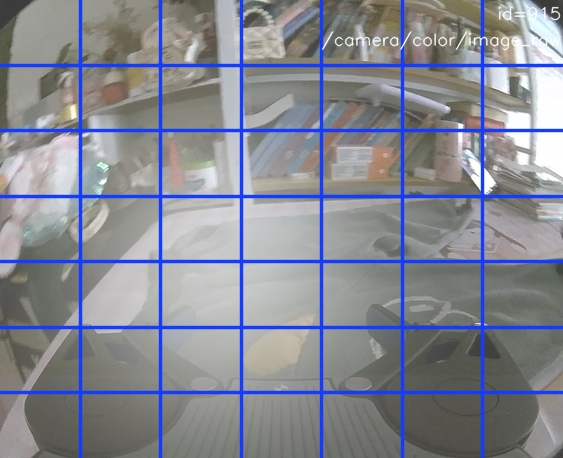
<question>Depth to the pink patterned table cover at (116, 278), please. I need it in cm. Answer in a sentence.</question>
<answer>Along the camera's viewing axis, the pink patterned table cover at (116, 278) is 33.0 cm out.</answer>
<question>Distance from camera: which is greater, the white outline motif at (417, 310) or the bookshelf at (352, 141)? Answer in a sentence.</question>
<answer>Of the white outline motif at (417, 310) and the bookshelf at (352, 141), the one farther from the camera is the bookshelf.</answer>
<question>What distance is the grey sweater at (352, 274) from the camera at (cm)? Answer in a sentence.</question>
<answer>Seen from the camera, the grey sweater at (352, 274) lies at a depth of 27.9 cm.</answer>
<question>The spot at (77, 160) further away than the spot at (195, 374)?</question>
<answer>Yes.</answer>
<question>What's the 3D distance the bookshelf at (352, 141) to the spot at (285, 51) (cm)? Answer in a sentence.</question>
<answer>A string stretched from the bookshelf at (352, 141) to the spot at (285, 51) would measure 28.7 cm.</answer>
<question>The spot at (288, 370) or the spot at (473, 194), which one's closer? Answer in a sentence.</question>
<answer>Between the spot at (473, 194) and the spot at (288, 370), the one closer to the camera is the spot at (288, 370).</answer>
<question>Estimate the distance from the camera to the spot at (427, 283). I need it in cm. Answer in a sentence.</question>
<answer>From where the picture was taken, the spot at (427, 283) is about 26.0 cm away.</answer>
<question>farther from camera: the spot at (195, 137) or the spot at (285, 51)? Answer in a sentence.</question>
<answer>Of the spot at (195, 137) and the spot at (285, 51), the camera is farther from the spot at (195, 137).</answer>
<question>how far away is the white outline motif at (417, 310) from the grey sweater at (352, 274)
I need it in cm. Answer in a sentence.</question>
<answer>The actual distance between the grey sweater at (352, 274) and the white outline motif at (417, 310) is close to 8.2 cm.</answer>
